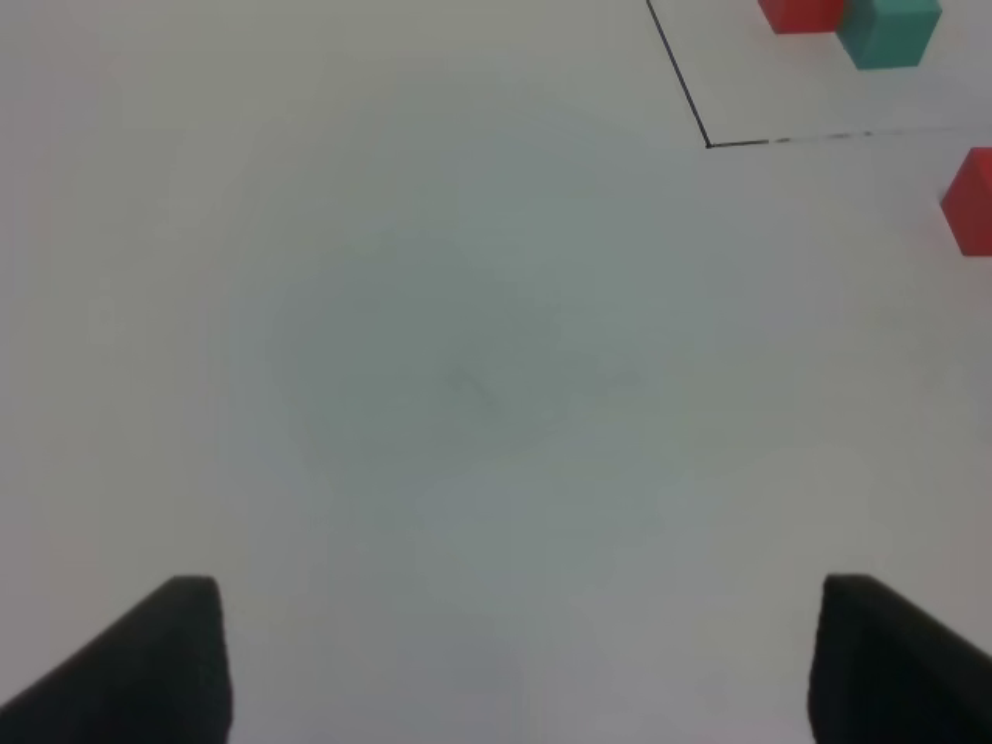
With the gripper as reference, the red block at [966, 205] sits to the right.
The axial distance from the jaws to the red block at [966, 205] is 14.5 in.
